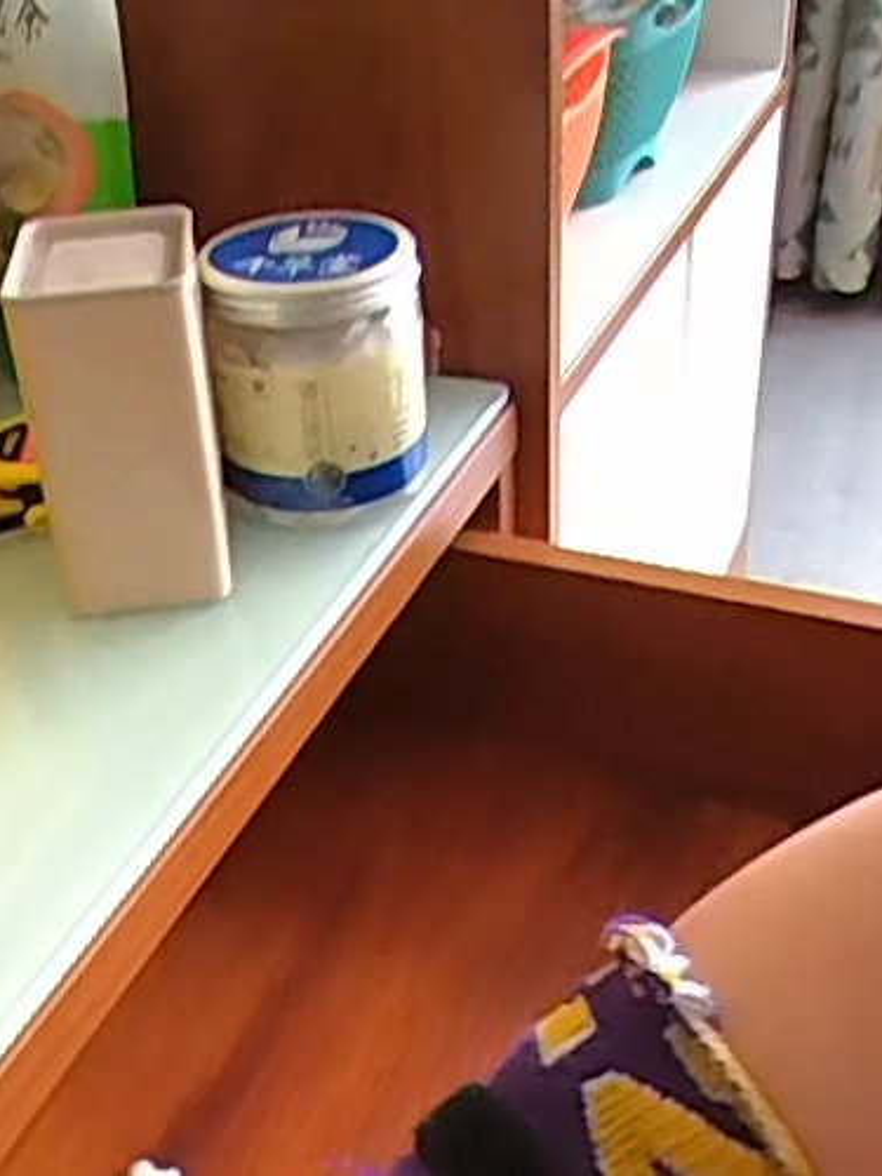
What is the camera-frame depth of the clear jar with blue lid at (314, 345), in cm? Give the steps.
Edges: (314, 210), (314, 516)
Real span parallel to the image plane ≈ 12.0 cm
Span in the image = 516 - 210 = 306 px
Focal length ≈ 1390 px
Depth = focal length · real span / span in the image = 1390 · 12.0 / 306 = 54.5 cm
